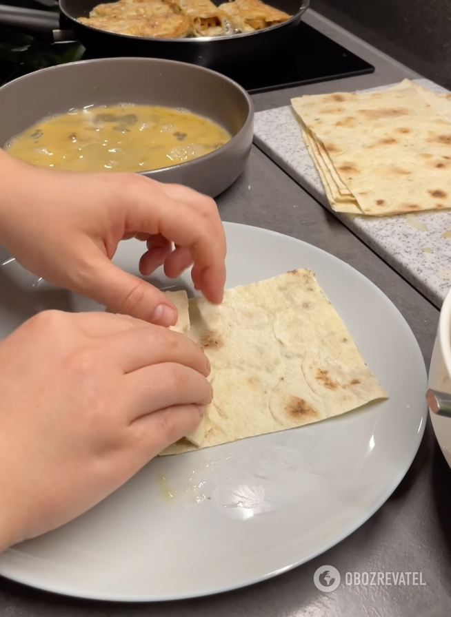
distance from camera to the square flatbread at (275, 361) - 0.520 meters
